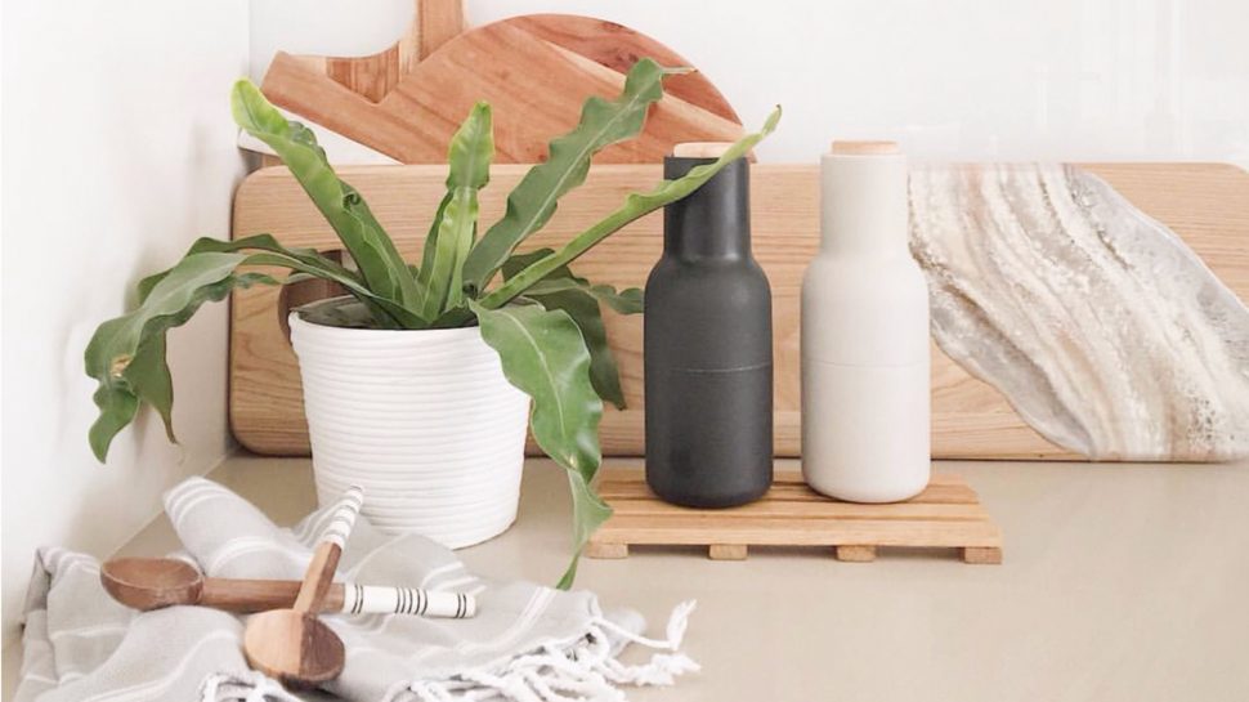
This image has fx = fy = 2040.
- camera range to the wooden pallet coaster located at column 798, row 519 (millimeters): 1126
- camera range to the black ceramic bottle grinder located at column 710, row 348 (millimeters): 1123
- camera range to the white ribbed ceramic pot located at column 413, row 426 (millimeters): 1103
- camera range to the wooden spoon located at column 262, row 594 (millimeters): 983
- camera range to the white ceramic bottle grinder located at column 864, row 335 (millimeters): 1136
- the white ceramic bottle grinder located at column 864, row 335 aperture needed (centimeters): 7
